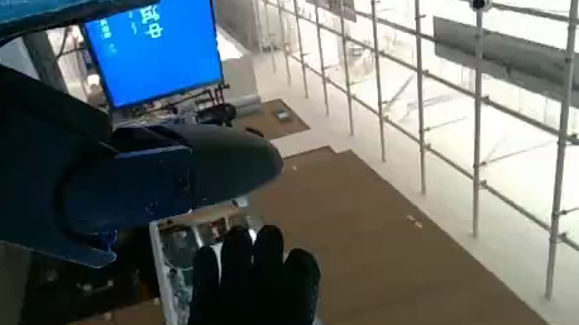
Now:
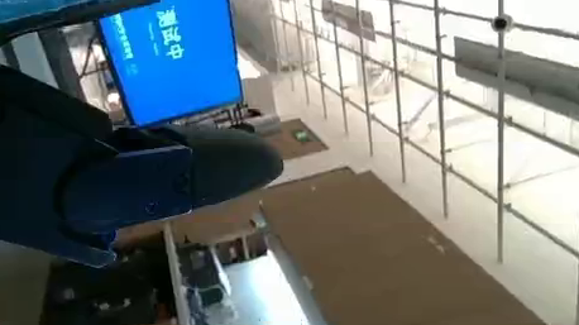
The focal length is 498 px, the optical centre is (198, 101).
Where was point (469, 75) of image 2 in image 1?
[448, 54]
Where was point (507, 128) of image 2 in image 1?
[484, 107]
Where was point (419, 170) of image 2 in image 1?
[397, 148]
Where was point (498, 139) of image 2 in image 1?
[475, 118]
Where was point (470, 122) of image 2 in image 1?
[448, 101]
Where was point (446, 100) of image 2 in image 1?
[425, 80]
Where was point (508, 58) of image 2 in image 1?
[486, 38]
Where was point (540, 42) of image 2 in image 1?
[517, 21]
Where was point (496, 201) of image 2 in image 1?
[472, 178]
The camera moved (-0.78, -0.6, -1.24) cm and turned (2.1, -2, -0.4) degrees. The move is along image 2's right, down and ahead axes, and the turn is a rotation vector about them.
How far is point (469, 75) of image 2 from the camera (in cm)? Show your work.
Match in image 1: (448, 54)
Lens distortion: small
With the camera's turn undone = (448, 54) rotated by (-2.1, 2, 0.4) degrees = (470, 73)
Shift in y = 73 - 75 = -2 px, too small to triangulate
Estimated depth ~ 313.4 cm
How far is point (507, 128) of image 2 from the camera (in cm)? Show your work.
Match in image 1: (484, 107)
Lens distortion: small
With the camera's turn undone = (484, 107) rotated by (-2.1, 2, 0.4) degrees = (508, 128)
Shift in x = 508 - 507 = 1 px, too small to triangulate
Estimated depth ~ 296.1 cm
